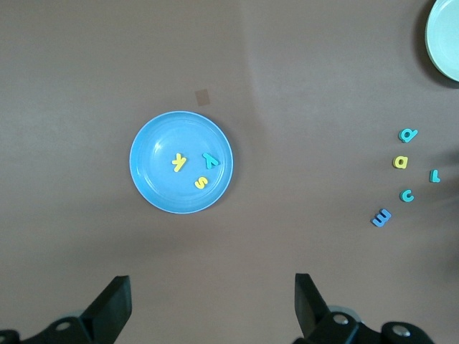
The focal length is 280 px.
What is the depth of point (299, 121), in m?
0.549
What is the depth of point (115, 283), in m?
0.139
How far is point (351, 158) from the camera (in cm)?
56.1
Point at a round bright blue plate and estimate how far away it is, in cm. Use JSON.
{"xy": [183, 132], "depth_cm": 54.1}
